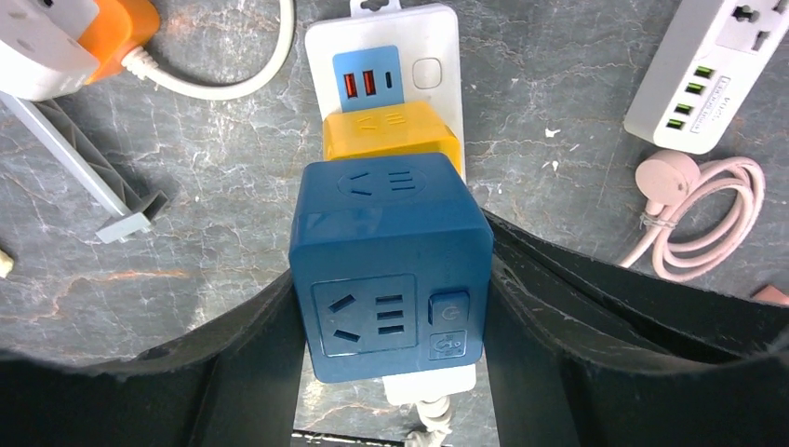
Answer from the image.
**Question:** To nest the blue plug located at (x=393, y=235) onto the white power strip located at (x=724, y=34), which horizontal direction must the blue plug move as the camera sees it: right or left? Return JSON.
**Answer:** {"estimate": "right"}

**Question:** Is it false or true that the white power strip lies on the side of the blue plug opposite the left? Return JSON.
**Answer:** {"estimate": "true"}

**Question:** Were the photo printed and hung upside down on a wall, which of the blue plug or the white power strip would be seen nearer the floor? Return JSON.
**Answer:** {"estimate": "the white power strip"}

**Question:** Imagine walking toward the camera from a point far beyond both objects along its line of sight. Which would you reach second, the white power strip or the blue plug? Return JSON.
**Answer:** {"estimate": "the blue plug"}

